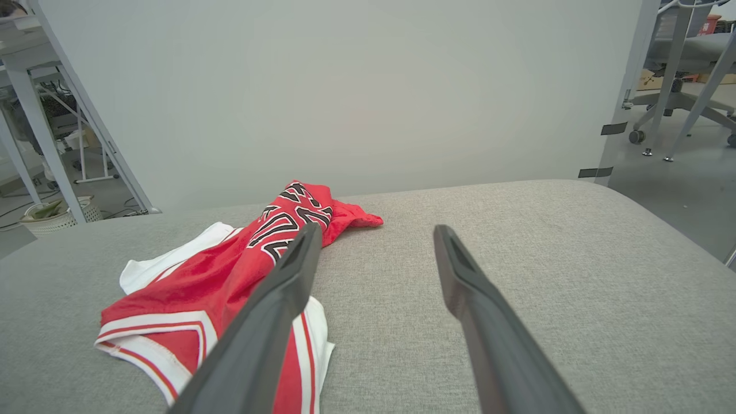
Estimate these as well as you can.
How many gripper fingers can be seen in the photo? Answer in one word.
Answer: Two
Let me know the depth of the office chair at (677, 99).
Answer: 133.9 centimetres
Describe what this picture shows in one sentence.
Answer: A red and white garment with black lettering lies crumpled on a grey fabric surface in front of a pale panel, with two dark gripper fingers in the foreground and office furniture in the background.
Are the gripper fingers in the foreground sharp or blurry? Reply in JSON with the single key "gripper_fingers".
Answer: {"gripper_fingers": "blurry"}
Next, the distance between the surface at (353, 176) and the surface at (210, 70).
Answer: 38.4 centimetres
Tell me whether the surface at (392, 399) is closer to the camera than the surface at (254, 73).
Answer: Yes
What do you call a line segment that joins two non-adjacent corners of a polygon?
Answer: A diagonal
